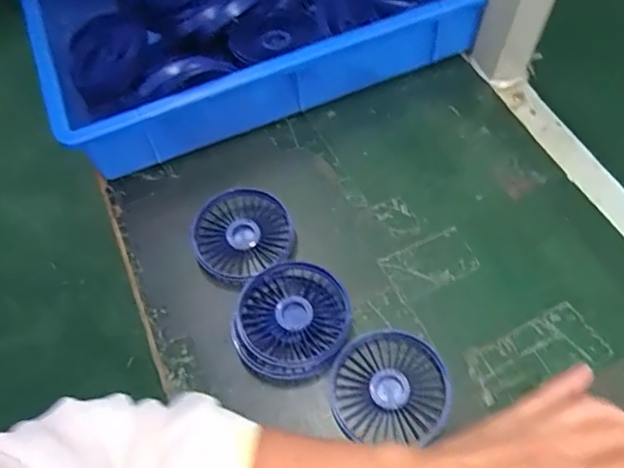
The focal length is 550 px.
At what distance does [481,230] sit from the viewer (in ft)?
1.56

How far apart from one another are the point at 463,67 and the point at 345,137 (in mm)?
152

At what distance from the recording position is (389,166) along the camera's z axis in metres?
0.52

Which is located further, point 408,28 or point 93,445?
point 408,28

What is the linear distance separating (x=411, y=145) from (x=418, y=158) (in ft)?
0.05

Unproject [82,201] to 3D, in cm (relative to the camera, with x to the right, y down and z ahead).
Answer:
(-55.7, -8.0, 132.5)

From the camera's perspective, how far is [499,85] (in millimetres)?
553

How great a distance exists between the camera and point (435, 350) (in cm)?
42.0

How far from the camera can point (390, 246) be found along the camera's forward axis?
18.75 inches

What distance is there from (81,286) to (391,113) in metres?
0.98

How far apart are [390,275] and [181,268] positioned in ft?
0.59

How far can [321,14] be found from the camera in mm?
514

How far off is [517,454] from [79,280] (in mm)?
1171

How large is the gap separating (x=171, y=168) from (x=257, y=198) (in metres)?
0.10

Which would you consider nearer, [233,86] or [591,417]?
[591,417]

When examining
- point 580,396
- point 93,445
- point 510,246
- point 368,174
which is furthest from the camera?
point 368,174

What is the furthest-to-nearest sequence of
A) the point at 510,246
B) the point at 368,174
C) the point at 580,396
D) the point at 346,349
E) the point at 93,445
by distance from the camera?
1. the point at 368,174
2. the point at 510,246
3. the point at 346,349
4. the point at 580,396
5. the point at 93,445

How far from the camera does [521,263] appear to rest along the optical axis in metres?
0.46

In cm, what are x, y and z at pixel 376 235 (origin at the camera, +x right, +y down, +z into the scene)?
(5.7, 0.1, 48.3)

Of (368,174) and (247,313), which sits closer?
(247,313)

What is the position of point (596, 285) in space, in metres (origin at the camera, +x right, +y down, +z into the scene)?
(0.233, 0.042, 0.447)

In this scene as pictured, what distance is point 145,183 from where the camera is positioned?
1.745ft

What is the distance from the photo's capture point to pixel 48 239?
1302mm
